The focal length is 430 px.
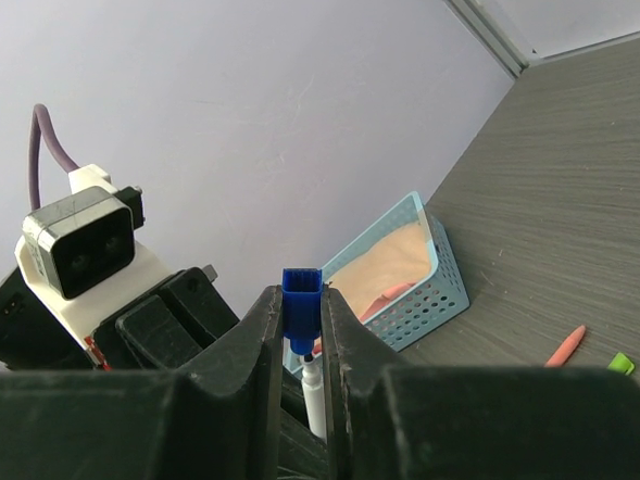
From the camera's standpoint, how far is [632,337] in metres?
0.38

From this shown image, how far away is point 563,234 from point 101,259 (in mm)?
495

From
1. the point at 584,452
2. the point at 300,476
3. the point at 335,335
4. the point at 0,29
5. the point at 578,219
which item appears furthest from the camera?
the point at 0,29

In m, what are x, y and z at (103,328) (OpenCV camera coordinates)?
(-0.100, 0.041, 0.193)

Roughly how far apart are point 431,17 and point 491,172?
1.062ft

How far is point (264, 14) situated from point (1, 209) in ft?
1.74

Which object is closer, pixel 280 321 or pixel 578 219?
pixel 280 321

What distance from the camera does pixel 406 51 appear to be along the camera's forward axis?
78.9 centimetres

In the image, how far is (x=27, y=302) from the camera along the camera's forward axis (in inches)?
9.17

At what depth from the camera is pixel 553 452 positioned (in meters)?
0.03

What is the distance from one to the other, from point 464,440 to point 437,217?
0.73 m

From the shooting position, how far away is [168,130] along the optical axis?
0.70 meters

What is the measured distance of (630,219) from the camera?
44.8 centimetres

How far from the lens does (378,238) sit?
714 mm

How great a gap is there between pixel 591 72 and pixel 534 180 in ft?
0.67

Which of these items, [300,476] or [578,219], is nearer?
[300,476]

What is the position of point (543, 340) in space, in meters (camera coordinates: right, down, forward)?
(0.229, 0.103, 0.441)

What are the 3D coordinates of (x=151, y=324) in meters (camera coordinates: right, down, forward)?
(-0.079, 0.039, 0.196)

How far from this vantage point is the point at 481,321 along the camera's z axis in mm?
521

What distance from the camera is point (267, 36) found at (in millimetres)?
714

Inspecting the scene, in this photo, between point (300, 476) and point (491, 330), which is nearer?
point (300, 476)

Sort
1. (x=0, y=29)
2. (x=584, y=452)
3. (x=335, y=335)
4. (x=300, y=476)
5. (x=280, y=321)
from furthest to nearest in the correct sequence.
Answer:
(x=0, y=29), (x=300, y=476), (x=280, y=321), (x=335, y=335), (x=584, y=452)

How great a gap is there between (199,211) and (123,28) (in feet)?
1.01
